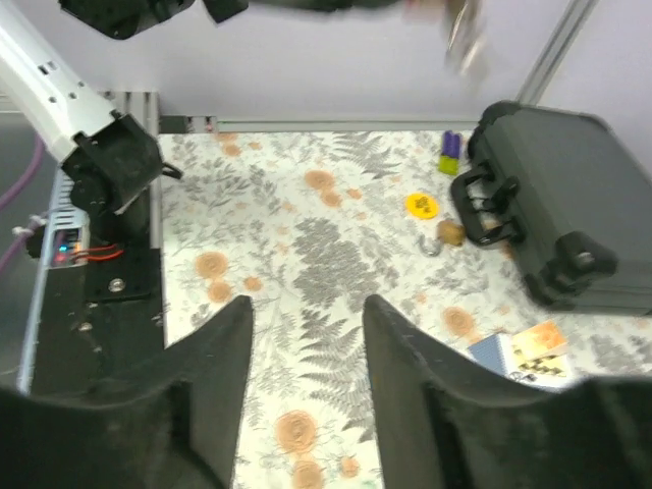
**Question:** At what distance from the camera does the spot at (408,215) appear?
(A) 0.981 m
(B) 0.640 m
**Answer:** B

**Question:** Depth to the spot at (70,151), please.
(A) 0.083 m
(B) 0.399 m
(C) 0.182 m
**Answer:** B

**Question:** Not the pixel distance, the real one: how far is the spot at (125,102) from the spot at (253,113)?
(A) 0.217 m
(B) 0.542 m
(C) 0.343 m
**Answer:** A

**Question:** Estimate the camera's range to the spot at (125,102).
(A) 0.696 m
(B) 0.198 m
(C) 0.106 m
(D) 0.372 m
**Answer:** A

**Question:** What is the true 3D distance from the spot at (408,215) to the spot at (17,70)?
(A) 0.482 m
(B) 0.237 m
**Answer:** A

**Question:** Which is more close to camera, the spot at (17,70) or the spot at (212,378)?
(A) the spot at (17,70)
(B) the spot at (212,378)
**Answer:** B

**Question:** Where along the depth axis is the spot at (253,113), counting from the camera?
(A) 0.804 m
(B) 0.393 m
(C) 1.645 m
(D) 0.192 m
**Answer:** A

